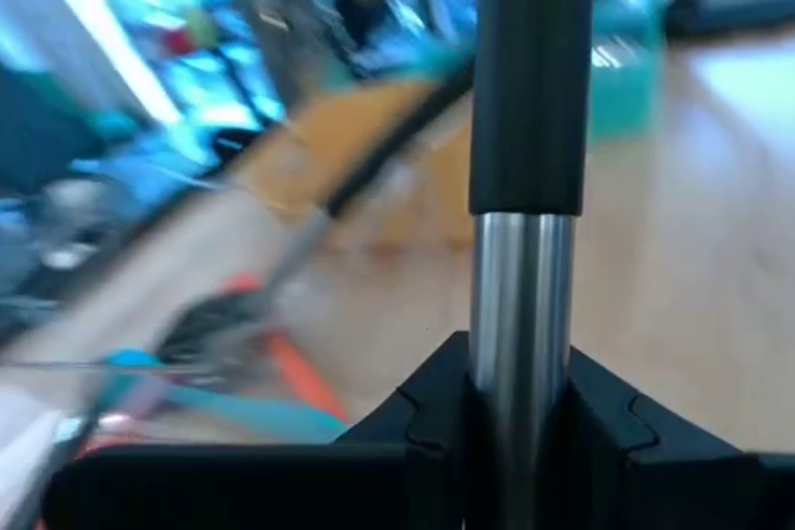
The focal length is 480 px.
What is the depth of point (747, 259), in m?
0.259
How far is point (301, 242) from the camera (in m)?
0.296
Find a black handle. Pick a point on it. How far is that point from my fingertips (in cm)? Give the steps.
Where the fingertips would meet: pixel (500, 353), depth: about 11.0 cm
Black handle: pixel (535, 31), depth: about 7.3 cm
Forward = object depth - fingertip depth = 7.3 - 11.0 = -3.7 cm
Right of the fingertips: about 0.2 cm
Down from the fingertips: about -5.6 cm
Distance = sqrt(forward^2 + right^2 + down^2) = sqrt((-3.7)^2 + 0.2^2 + (-5.6)^2) = 6.7 cm
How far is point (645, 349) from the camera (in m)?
0.236
